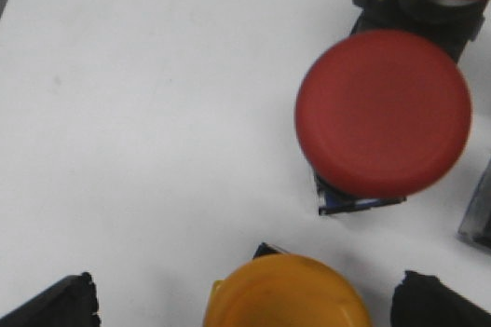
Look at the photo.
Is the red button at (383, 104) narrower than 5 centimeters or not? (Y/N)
Y.
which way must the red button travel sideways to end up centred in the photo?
Left.
